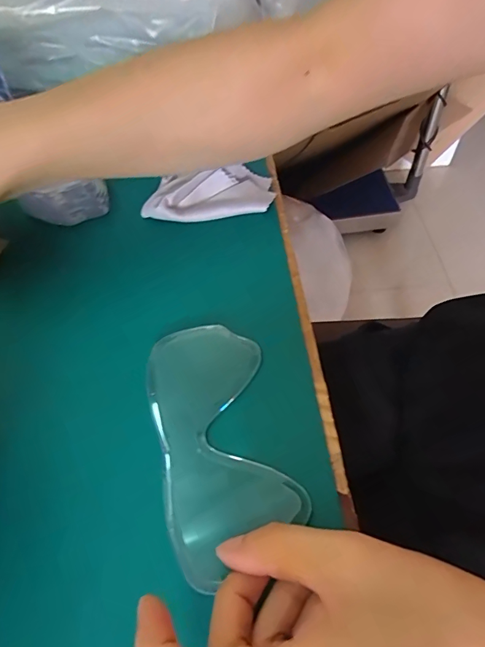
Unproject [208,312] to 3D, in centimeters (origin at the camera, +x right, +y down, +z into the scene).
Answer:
(-3.0, -1.0, 36.2)

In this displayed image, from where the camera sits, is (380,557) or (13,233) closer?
(380,557)

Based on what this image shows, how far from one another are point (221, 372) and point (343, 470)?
8.5 centimetres

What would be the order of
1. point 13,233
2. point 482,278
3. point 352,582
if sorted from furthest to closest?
point 482,278 > point 13,233 > point 352,582

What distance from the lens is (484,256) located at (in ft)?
4.01

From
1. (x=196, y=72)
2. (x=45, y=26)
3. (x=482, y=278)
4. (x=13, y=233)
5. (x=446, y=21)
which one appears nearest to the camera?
(x=446, y=21)

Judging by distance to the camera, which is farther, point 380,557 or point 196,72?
point 196,72

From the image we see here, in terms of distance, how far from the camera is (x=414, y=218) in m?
1.32

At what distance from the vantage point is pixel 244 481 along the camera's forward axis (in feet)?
0.68

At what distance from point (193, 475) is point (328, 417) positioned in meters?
0.08

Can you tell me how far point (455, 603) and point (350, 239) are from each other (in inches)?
47.20

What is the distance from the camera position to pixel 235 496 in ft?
0.67

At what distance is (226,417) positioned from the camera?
0.23 meters

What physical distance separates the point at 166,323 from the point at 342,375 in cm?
17.3

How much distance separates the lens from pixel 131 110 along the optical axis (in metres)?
0.21

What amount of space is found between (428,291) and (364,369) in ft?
3.14

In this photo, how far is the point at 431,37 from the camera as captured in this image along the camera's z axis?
0.20 meters

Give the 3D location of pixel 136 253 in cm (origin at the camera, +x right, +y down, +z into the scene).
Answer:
(-8.9, -5.9, 34.4)

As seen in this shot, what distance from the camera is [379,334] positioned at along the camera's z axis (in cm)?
43.8

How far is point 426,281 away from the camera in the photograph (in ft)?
4.06

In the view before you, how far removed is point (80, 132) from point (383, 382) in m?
0.31

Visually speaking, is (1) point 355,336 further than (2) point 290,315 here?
Yes

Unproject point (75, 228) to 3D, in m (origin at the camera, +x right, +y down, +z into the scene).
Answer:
(-0.130, -0.074, 0.320)
